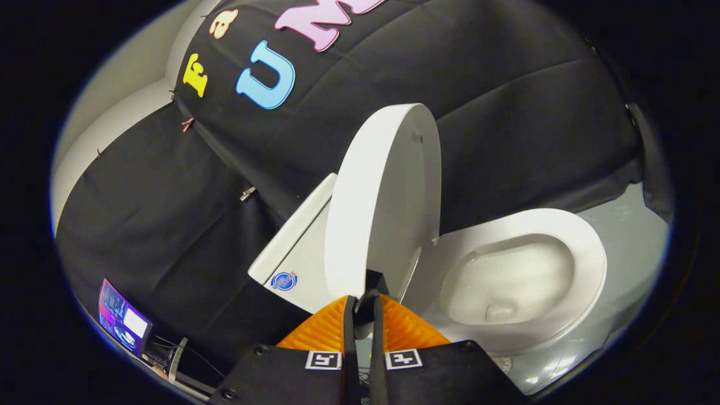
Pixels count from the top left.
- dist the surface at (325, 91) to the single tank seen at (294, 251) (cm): 60.1
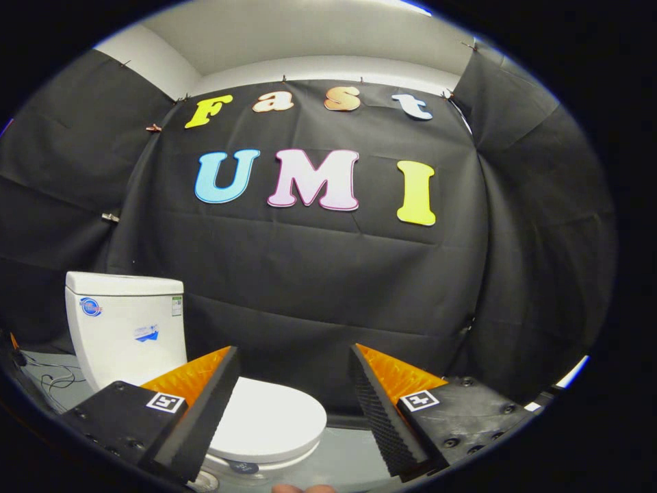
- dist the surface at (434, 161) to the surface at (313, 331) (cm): 100.9
